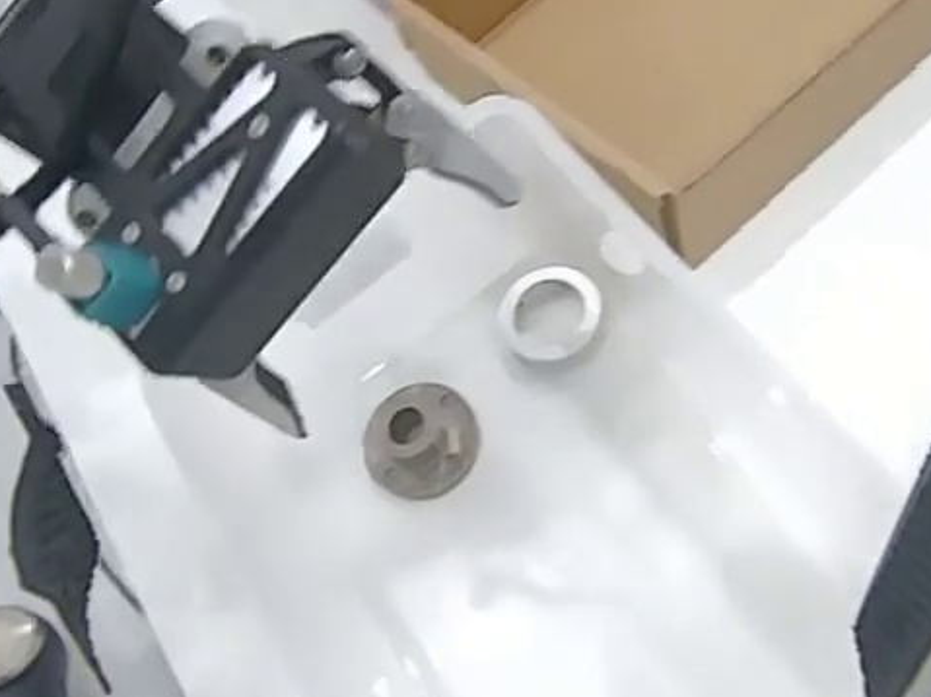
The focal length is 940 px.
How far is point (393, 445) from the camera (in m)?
0.416
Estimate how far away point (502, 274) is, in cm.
46.3
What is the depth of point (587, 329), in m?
0.431
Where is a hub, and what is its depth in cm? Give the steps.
Position in the image: (422, 445)
Opposite edges: (378, 486), (463, 401)
Span in pixels = √((463 − 378)² + (486 − 401)²) = 120 px
Real span ≈ 5.4 cm
Depth = focal length × real span / span in pixels = 940 × 5.4 / 120 = 42.3 cm
